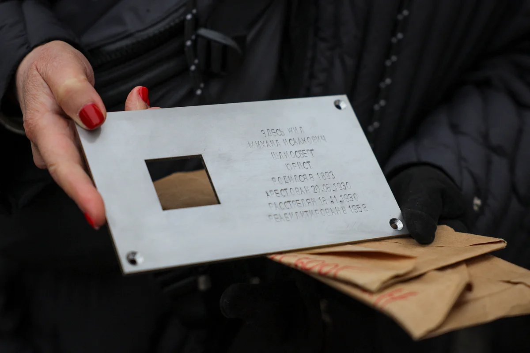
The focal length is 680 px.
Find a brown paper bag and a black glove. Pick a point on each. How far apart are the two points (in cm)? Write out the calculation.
Brown paper bag: pixel (390, 257), depth ≈ 41.2 cm
Black glove: pixel (427, 201), depth ≈ 47.2 cm
Offset in the image plane ≈ 4.9 cm
Depth offset = 47.2 − 41.2 = 6.0 cm
Distance = √(offset in the image plane² + depth offset²) = √(4.9² + 6.0²) = 7.7 cm
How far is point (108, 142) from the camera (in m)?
0.418
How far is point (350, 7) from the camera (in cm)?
55.5
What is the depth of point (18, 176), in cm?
53.4
